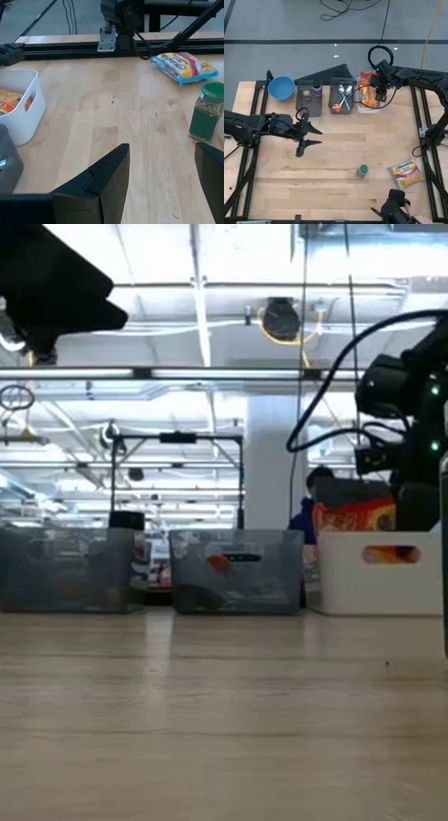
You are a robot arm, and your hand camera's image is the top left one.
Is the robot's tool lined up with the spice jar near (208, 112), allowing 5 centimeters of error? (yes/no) no
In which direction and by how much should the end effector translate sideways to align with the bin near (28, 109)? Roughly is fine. 22 centimeters to the left
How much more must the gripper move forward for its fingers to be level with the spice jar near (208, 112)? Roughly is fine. 21 centimeters
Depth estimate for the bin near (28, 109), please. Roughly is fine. 36 centimeters
